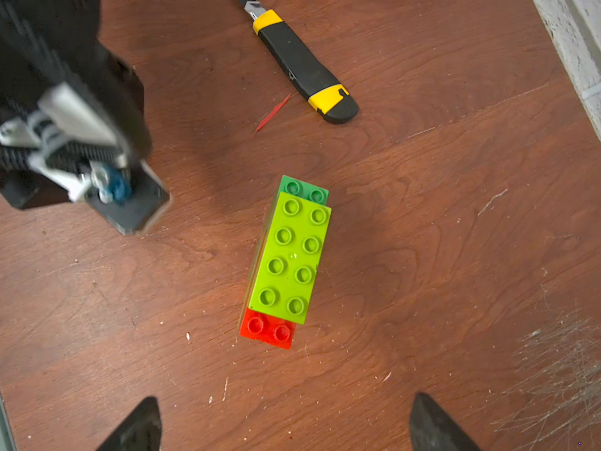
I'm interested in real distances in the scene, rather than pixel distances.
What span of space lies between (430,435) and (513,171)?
0.400 meters

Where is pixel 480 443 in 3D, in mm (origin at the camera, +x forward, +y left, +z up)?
(349, -184, -209)

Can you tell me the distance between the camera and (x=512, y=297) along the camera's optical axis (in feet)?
1.247

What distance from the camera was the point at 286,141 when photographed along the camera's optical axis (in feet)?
1.153

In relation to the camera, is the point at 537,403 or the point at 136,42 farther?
the point at 537,403

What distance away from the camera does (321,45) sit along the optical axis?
14.73 inches

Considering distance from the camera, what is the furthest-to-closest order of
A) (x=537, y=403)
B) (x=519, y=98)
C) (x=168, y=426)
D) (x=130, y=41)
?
(x=519, y=98), (x=537, y=403), (x=130, y=41), (x=168, y=426)

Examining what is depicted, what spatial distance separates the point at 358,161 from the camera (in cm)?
36.5

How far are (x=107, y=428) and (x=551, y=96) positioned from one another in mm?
598

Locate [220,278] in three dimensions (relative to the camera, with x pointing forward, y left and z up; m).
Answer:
(0.321, 0.078, -0.048)

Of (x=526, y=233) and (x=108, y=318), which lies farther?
(x=526, y=233)

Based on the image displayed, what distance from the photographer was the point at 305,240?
7.16 inches

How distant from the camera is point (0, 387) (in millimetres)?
273

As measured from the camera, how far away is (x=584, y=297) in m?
0.400

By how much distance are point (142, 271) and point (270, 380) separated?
0.155 metres

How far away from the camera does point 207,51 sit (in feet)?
1.136

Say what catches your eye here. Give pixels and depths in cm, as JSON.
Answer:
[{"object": "lime oblong brick", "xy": [288, 254], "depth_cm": 17.9}]

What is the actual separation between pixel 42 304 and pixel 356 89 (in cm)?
36.9
